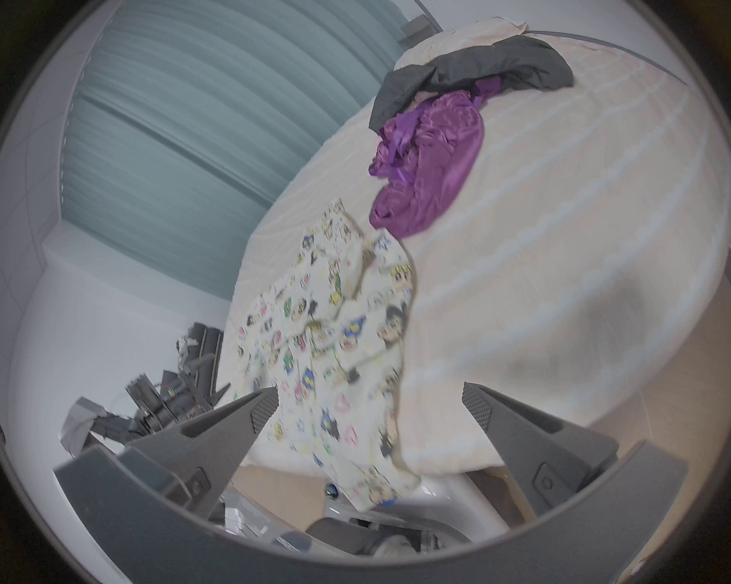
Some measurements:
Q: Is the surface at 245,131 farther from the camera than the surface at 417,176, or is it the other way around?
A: The surface at 245,131.
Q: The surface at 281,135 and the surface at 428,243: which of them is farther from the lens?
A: The surface at 281,135.
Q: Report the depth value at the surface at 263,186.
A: 137.1 cm.
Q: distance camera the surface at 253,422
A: 6.8 cm.
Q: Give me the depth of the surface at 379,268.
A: 29.3 cm.
